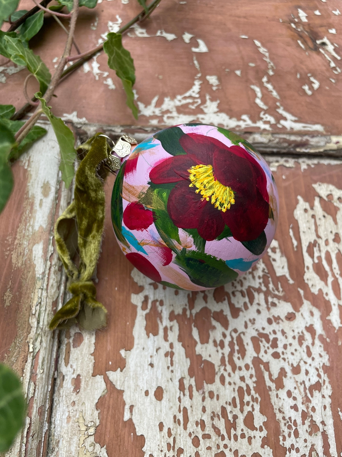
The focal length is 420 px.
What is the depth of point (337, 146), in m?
0.28
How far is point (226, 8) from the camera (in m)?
0.33
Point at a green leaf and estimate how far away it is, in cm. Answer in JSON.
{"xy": [62, 142], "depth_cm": 21.8}
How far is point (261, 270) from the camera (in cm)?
25.6
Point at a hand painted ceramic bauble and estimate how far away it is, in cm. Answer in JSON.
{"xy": [194, 206], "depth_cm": 19.0}
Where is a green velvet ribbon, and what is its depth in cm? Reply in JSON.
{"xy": [83, 239], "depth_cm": 23.2}
